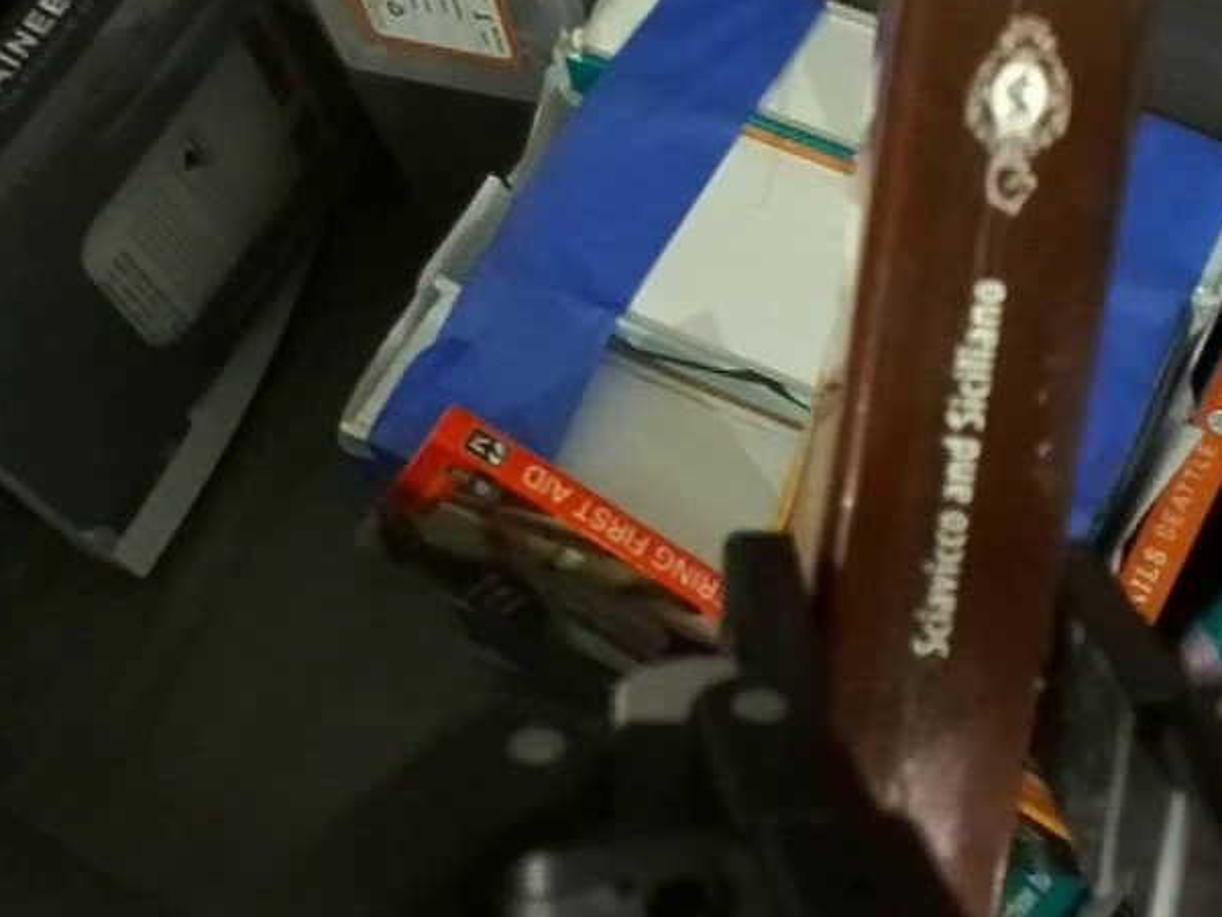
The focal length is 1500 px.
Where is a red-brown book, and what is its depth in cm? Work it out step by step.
Location: (1003, 235)
Endpoints: (852, 306), (1095, 347)
Apparent size = sqrt((1095 - 852)^2 + (347 - 306)^2) = 246 px
True size: about 2.5 cm
Distance = focal length * true size / apparent size = 1500 * 2.5 / 246 = 15.2 cm
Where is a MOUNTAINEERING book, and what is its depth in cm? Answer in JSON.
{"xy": [45, 204], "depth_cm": 53.7}
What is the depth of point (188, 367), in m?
0.63
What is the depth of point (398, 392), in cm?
41.3
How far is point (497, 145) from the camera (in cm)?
57.8
